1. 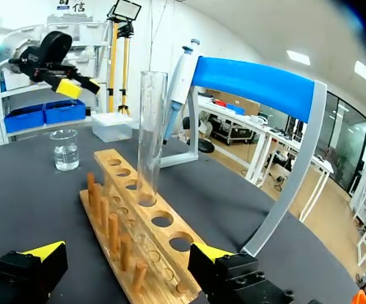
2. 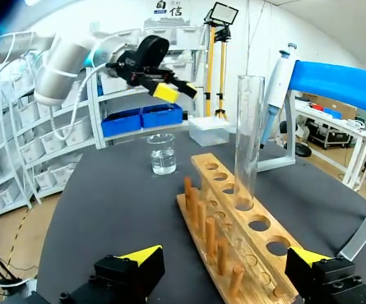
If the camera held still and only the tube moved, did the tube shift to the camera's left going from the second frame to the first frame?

Yes

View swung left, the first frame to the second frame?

Yes

